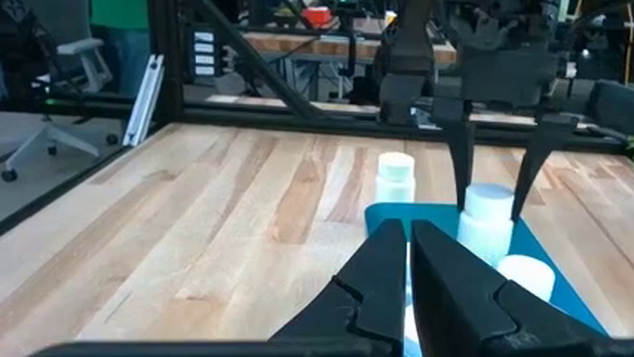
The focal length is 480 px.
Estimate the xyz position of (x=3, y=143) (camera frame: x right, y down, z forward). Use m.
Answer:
(-1.864, -0.213, 3.111)

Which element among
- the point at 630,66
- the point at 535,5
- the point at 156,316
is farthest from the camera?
the point at 630,66

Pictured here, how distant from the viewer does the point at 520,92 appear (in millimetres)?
291

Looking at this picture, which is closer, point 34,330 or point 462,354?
point 462,354

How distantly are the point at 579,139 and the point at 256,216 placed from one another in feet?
1.757

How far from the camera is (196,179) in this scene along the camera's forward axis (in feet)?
1.969

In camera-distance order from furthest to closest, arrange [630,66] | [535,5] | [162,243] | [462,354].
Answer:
[630,66] → [162,243] → [535,5] → [462,354]

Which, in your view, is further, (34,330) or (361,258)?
(34,330)

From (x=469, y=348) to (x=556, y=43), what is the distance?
0.891ft

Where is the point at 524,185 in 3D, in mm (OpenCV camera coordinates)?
(152, 5, 340)

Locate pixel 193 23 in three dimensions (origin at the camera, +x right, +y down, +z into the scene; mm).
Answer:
(-205, -262, 835)

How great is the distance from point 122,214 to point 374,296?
0.487 m

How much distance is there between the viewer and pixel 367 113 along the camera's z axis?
81.2 cm

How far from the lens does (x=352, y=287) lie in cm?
7.3

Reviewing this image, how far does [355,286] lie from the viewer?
0.073 metres

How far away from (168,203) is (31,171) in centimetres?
260.7

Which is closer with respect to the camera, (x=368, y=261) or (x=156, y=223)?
(x=368, y=261)

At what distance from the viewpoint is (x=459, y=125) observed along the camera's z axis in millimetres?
339

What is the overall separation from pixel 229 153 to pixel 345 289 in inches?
24.40

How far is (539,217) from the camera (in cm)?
51.5

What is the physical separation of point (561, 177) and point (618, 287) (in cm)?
25.9

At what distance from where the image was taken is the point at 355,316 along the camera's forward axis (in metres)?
0.064

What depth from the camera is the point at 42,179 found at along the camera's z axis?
2684 mm
